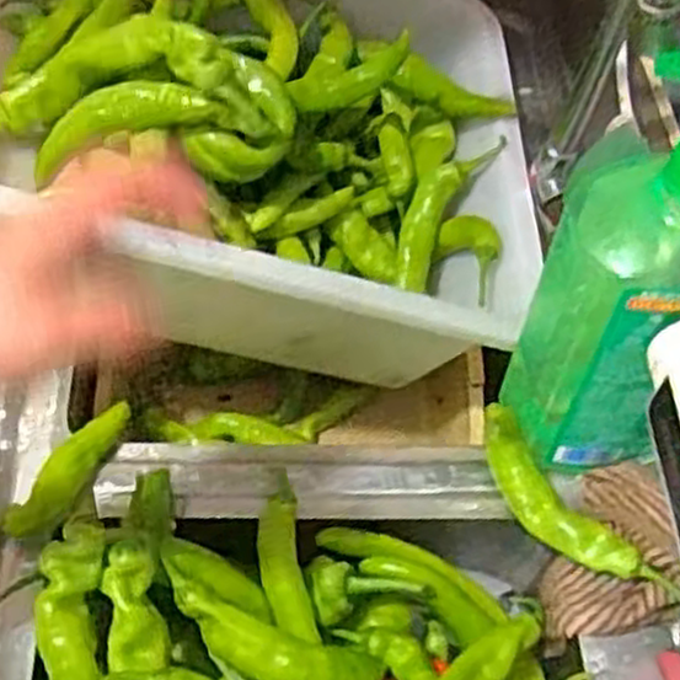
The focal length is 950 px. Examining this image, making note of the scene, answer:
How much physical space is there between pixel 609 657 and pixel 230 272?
30.7cm

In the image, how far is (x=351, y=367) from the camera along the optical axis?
690 mm

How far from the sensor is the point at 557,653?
59.6 centimetres

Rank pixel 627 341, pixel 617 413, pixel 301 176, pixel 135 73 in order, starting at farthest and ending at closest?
1. pixel 301 176
2. pixel 135 73
3. pixel 617 413
4. pixel 627 341

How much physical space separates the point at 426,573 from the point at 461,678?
63 mm

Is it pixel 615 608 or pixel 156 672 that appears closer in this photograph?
pixel 156 672

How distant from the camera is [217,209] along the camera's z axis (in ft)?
2.168

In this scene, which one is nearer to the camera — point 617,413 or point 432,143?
point 617,413

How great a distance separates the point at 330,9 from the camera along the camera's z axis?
759 mm

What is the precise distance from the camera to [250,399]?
2.692 ft

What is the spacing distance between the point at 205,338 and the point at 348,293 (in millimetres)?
116

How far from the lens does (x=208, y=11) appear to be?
29.16 inches

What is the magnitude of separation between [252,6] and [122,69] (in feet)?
0.537

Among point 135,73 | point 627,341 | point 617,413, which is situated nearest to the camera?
point 627,341

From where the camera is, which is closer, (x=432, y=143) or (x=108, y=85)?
(x=108, y=85)

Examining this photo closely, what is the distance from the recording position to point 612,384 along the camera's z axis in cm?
52.1

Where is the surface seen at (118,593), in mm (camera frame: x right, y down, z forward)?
(-117, 134, 503)

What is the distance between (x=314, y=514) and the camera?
0.586 m

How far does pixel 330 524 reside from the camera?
59.6 cm

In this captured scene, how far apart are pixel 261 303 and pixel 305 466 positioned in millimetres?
105

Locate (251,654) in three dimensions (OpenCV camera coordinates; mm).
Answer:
(-48, 169, 517)

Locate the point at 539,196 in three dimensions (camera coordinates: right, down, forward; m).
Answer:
(0.142, -0.103, 0.684)

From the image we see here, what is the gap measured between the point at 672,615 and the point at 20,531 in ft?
1.243
